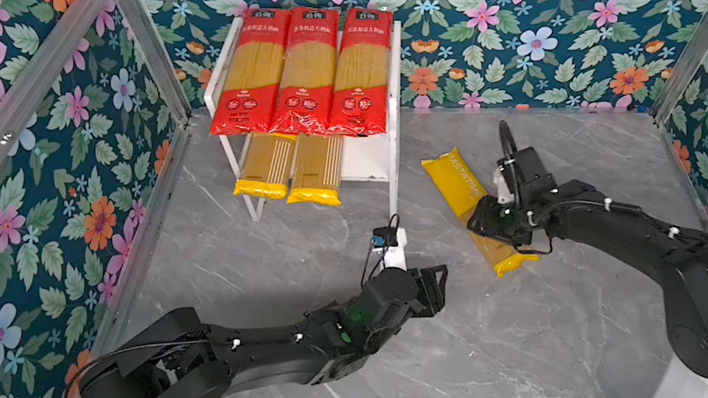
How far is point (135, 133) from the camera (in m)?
1.087
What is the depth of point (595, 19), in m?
1.077
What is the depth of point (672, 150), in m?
1.214
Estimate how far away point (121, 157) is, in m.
1.034
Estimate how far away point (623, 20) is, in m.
1.073
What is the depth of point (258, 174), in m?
0.884
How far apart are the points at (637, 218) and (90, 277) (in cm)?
92.8
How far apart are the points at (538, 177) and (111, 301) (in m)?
0.846
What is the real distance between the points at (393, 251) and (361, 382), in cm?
24.9
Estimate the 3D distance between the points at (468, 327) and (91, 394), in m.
0.612
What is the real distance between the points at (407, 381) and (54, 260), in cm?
62.7
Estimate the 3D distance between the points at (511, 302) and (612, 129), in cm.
52.8
